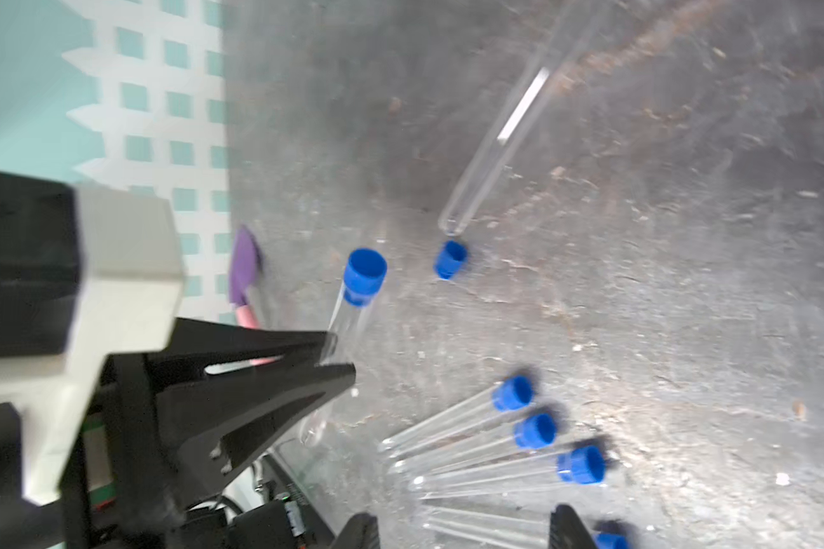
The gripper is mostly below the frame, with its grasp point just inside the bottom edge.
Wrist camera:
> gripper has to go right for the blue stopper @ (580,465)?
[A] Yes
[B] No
A
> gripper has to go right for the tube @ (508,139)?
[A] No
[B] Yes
B
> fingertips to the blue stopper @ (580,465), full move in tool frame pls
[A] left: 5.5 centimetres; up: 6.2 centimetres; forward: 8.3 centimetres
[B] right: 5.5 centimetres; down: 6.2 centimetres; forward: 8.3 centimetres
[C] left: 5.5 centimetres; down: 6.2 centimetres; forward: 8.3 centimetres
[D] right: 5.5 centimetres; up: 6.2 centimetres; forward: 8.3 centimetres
B
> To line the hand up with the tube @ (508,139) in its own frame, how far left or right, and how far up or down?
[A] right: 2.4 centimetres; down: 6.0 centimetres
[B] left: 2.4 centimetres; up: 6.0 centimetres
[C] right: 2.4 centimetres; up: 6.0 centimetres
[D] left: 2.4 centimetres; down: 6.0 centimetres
C
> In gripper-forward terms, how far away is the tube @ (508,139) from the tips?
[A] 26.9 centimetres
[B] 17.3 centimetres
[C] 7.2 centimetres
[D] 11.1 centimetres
B
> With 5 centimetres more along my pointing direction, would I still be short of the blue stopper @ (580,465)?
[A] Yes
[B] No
A
